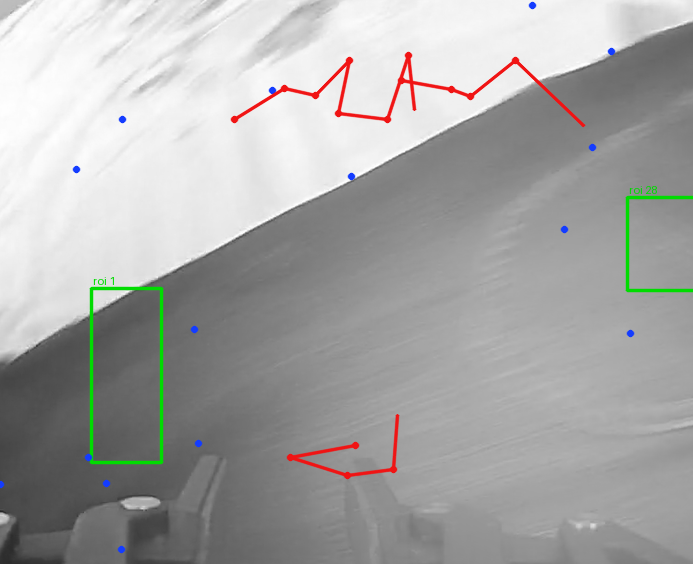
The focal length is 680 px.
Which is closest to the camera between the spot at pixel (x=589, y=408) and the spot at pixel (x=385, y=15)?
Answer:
The spot at pixel (x=589, y=408)
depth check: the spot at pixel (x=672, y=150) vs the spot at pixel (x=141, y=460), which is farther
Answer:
The spot at pixel (x=141, y=460)
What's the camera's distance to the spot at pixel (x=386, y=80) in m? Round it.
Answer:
0.39 meters
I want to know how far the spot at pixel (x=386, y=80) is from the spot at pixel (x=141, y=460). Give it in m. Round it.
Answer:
0.25 meters
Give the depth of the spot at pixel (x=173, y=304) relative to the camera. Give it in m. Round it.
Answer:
0.36 meters
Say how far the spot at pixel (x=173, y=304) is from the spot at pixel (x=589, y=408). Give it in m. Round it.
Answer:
0.22 meters
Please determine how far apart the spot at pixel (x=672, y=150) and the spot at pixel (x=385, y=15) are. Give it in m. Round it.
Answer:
0.24 meters
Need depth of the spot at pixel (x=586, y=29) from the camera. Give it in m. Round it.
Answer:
0.34 meters
